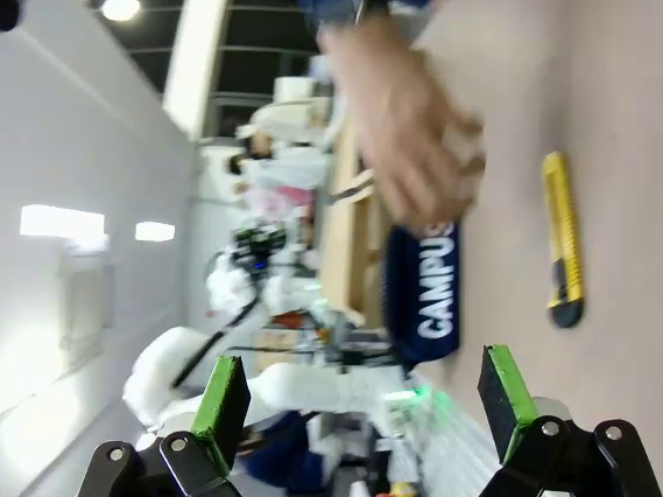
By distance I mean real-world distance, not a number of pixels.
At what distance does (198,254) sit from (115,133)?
9.060 feet

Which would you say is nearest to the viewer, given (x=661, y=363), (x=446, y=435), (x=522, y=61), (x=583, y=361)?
(x=661, y=363)

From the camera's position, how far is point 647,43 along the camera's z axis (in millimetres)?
209

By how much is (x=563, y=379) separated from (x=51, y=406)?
2.851 m

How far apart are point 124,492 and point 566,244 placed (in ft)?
1.086

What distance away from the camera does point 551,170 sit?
0.329 meters

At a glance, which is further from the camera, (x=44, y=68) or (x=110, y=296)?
(x=110, y=296)

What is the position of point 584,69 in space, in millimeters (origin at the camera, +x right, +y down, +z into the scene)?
(207, -148, 285)

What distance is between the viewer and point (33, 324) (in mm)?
2049

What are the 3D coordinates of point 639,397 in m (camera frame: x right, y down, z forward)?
(0.200, 0.097, 0.214)

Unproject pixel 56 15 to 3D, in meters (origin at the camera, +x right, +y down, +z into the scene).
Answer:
(-1.595, -1.348, 1.830)

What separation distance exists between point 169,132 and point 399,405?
444.1 cm

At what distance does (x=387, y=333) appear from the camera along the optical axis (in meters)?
0.531

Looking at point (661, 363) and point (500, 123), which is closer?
point (661, 363)

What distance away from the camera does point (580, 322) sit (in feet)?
0.946

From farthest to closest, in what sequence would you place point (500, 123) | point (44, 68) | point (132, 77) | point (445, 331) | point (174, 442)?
point (132, 77)
point (44, 68)
point (445, 331)
point (500, 123)
point (174, 442)

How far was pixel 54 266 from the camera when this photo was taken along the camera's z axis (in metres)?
2.321

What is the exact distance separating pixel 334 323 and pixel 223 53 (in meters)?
4.661

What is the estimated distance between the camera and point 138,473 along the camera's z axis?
8.5 cm

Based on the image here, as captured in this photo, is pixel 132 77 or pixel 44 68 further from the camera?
pixel 132 77

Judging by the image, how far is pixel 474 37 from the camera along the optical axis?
0.497 m

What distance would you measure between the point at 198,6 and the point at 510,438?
6.463 metres

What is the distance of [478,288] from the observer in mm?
475
